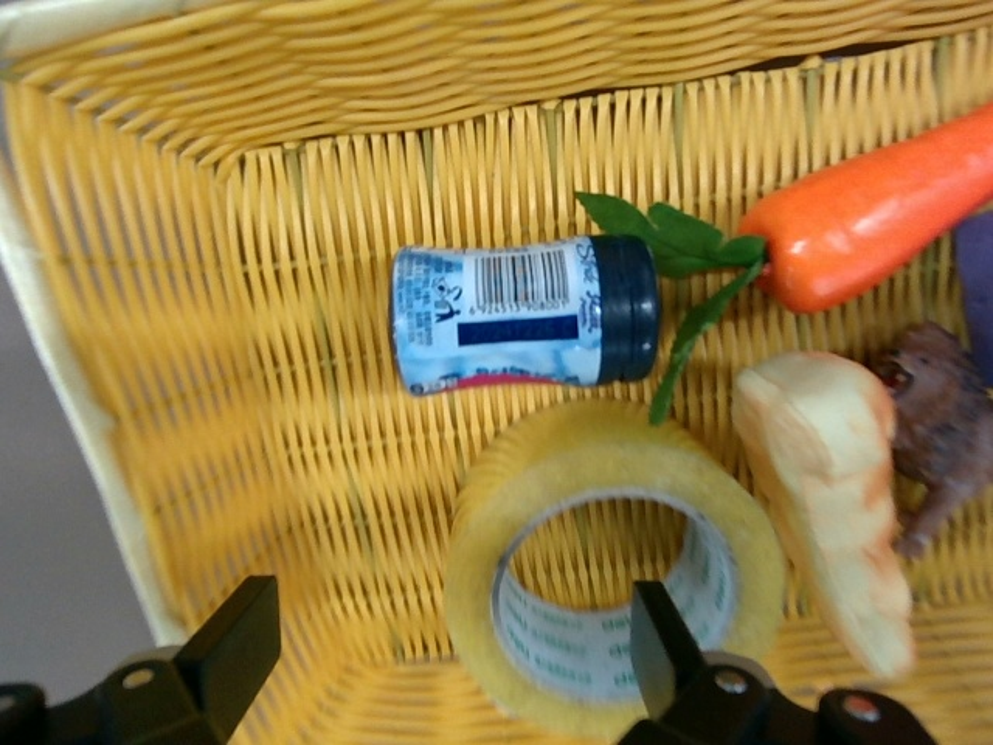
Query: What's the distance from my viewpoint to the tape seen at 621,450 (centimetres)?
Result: Relative to the camera, the tape seen at 621,450 sits at a depth of 18.4 centimetres.
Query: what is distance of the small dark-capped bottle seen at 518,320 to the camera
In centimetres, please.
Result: The camera sees the small dark-capped bottle seen at 518,320 at a depth of 17.5 centimetres.
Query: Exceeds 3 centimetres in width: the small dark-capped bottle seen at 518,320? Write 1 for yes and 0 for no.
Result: 1
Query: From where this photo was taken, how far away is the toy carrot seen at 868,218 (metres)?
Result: Along the camera's viewing axis, the toy carrot seen at 868,218 is 0.181 metres out.
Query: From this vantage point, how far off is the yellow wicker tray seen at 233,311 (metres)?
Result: The camera is separated from the yellow wicker tray seen at 233,311 by 0.215 metres.
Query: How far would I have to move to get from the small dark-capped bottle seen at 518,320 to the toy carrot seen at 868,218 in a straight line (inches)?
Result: The distance from the small dark-capped bottle seen at 518,320 to the toy carrot seen at 868,218 is 4.4 inches.
